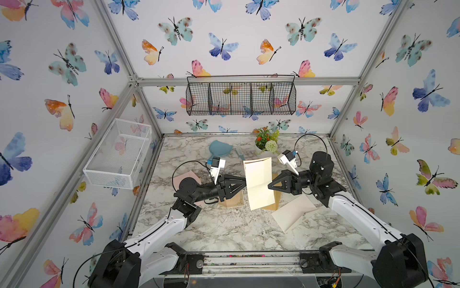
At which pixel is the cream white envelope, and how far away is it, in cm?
(285, 216), 88.2 cm
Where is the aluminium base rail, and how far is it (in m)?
(222, 264), 0.767 m
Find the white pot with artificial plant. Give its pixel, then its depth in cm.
(266, 140), 99.8 cm
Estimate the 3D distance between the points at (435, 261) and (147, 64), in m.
1.407
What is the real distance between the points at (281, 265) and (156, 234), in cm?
55.2
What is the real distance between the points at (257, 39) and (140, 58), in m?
0.571
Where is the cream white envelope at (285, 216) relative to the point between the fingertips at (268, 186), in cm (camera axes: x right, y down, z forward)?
12.7, 19.2, 24.1
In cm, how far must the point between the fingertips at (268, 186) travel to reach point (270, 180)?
2.7
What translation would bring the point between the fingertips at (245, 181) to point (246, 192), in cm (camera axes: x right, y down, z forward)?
0.0, 3.1, -2.7
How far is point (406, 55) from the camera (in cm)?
71.1
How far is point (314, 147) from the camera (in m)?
1.170
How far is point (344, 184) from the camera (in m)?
1.000
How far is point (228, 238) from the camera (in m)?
0.824
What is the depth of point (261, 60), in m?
0.902
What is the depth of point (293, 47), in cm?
85.1
